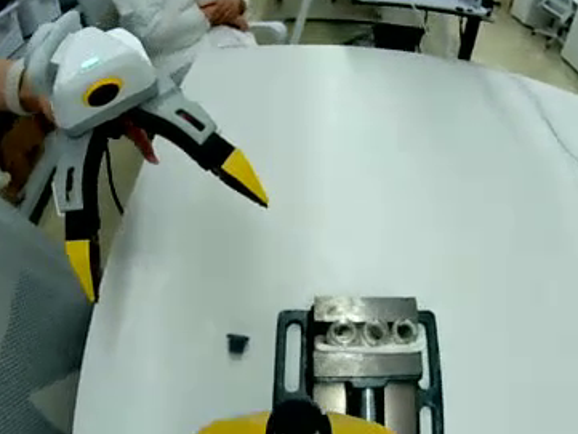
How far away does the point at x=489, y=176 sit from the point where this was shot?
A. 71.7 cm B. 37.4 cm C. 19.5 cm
B
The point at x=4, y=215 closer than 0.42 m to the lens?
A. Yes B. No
A
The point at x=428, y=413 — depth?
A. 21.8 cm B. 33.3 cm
A
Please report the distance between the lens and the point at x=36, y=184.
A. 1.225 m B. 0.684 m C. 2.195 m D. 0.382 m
A
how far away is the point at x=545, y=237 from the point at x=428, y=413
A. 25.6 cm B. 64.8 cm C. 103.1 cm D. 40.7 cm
A
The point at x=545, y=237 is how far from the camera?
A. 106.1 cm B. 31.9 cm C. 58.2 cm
B
